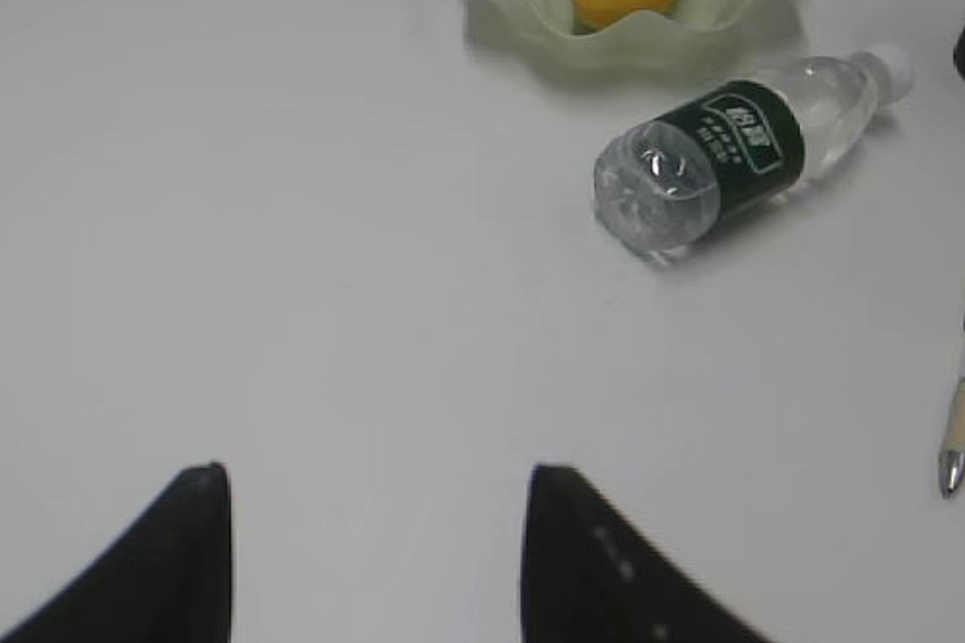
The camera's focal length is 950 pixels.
1. Which side of the bottle at (734,146), left or right from the camera's view, can a gripper come in from sideways with no risk of bumping the pen at (960,438)?
[A] right
[B] left
[B] left
2. Were the pen at (960,438) and the bottle at (734,146) swapped, would the camera then see the bottle at (734,146) to the left or right of the pen at (960,438)?
[A] right
[B] left
[A] right
3. If paint floods the photo upward from the bottom, does the bottle at (734,146) stay clear of it longer than the pen at (960,438)?
[A] no
[B] yes
[B] yes
